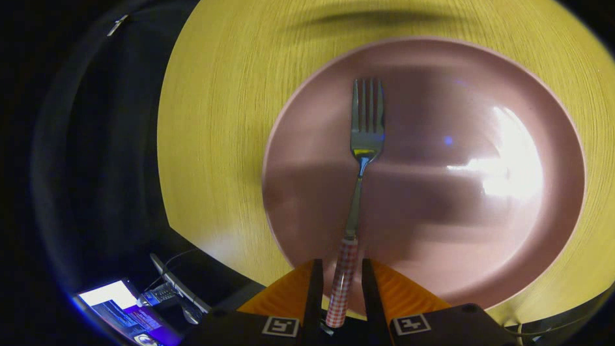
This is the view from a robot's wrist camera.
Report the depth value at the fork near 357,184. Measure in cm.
Approximately 13.7 centimetres.
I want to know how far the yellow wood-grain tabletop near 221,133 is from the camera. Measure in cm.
Approximately 21.4 centimetres.
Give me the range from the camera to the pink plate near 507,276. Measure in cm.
Approximately 8.1 centimetres.
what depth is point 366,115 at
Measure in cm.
Approximately 12.7 centimetres.
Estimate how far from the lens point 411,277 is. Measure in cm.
Approximately 13.3 centimetres.
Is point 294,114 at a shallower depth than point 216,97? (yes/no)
Yes.
